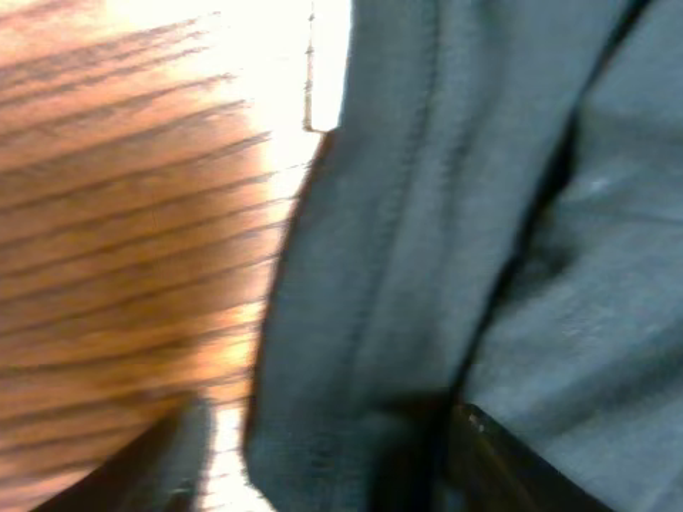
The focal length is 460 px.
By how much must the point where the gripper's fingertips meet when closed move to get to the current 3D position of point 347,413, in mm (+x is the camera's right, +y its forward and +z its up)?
(3, 3, 1)

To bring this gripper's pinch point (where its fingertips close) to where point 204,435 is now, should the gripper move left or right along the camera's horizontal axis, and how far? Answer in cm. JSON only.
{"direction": "left", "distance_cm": 2.5}

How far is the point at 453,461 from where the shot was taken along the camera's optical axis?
94mm

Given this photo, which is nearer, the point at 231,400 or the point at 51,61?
the point at 51,61

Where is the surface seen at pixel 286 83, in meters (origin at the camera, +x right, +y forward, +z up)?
(-0.010, 0.087, 0.033)

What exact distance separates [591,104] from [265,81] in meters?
0.064

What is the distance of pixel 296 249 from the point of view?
0.093 metres

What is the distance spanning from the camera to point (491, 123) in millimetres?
89

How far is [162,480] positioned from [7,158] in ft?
0.196

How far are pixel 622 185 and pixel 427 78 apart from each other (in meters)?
0.047

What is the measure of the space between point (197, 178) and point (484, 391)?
74mm

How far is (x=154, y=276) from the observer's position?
8.8 cm

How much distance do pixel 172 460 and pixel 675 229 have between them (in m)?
0.110

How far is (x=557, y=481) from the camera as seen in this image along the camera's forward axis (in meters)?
0.063

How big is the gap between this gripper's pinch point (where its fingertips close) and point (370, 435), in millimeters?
10

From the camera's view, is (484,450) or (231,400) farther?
(231,400)

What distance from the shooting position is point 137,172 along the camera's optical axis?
0.274ft

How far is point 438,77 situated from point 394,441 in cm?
7.5

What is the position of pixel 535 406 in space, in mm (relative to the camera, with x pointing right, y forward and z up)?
(44, 105, -34)

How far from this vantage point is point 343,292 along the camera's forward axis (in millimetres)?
93

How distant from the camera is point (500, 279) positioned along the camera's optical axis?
0.096 meters

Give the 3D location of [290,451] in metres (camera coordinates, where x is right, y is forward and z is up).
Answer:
(-0.011, 0.100, -0.043)

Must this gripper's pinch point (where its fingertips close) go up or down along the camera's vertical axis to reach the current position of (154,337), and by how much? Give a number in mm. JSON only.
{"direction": "up", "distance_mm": 18}

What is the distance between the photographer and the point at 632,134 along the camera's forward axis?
0.094 meters
